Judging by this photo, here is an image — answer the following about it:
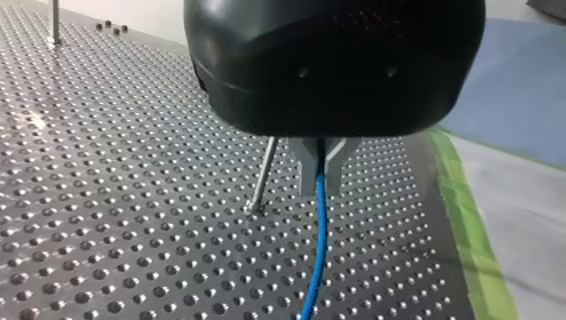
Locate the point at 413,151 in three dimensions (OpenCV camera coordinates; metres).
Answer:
(0.178, -0.030, 0.577)

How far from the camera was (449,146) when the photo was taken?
0.631m

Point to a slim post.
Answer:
(263,178)

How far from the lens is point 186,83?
1.868 ft

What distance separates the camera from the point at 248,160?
0.433m

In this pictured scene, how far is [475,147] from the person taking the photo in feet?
2.208

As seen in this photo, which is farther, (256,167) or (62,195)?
(256,167)

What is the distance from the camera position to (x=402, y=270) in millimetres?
345

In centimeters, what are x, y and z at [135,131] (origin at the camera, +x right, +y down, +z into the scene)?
(-15.8, -4.3, 42.2)

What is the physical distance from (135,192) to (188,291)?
0.367 feet

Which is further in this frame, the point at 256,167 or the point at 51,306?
the point at 256,167

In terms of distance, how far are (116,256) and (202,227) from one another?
2.65 inches

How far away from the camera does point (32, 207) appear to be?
0.969ft

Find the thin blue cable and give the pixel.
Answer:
(321, 247)

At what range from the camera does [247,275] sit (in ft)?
0.967

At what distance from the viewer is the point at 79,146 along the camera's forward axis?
14.78 inches

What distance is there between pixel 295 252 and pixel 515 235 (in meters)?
0.283

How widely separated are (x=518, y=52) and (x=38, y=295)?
1.062 meters
